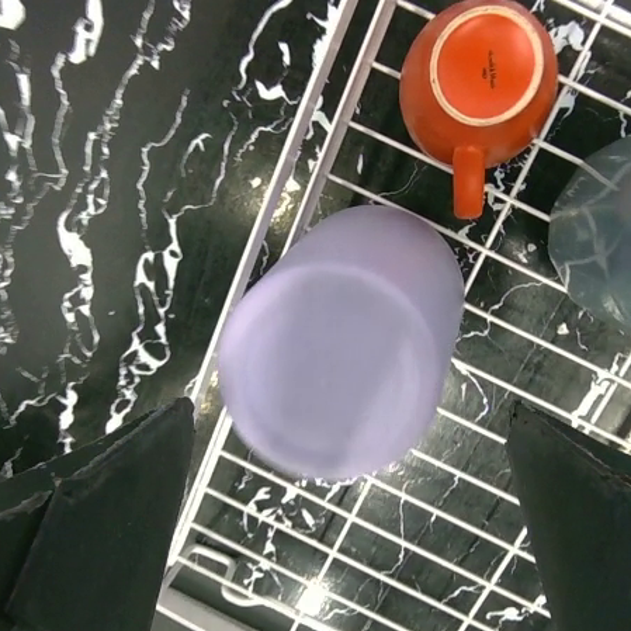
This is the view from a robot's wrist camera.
[request] If the small orange-red cup at (479,77) were slid left in the camera's view with the gripper held still, would the two get closer?
[reply] yes
[request] For a vector drawn from the small orange-red cup at (479,77) to the lavender cup at (339,345) in image coordinates, does its horizontal component point left or right?
[reply] left
[request] Treating the image as a 2D array with row 0 at the bottom, is the lavender cup at (339,345) in a lower-numbered row than the small orange-red cup at (479,77)?
[reply] yes
